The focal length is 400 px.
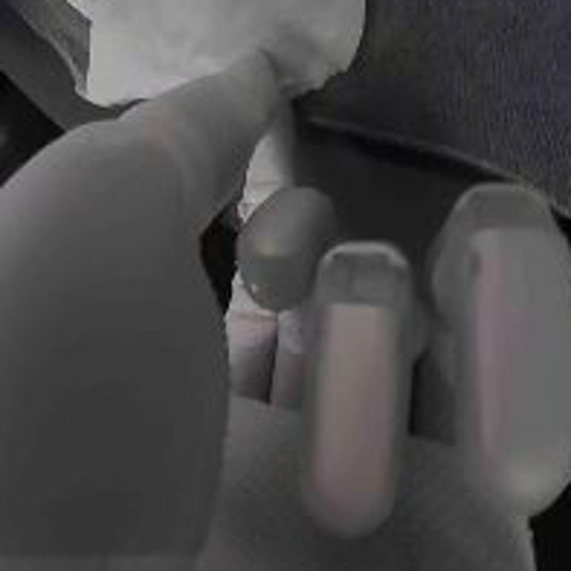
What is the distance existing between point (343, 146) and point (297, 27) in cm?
5.5

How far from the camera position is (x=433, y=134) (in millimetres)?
115

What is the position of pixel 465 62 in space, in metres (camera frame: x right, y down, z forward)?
(0.046, -0.041, 0.087)

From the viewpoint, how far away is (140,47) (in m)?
0.158

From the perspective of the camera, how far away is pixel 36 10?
0.181 m

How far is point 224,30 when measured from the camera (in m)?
0.122

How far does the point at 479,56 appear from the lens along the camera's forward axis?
0.272 ft

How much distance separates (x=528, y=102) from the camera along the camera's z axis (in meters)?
0.084

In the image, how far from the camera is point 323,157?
0.550 feet

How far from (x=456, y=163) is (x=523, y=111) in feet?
0.118

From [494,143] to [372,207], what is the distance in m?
0.082

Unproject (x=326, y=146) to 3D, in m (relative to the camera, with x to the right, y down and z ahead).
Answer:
(0.017, -0.045, 0.159)

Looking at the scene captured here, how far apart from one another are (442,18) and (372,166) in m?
0.077

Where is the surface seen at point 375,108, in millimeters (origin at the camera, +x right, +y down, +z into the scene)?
(30, -44, 120)

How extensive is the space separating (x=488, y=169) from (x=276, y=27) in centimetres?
7.3

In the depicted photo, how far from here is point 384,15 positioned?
0.290ft

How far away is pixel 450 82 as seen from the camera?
0.311 feet

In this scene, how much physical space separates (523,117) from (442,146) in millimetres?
31
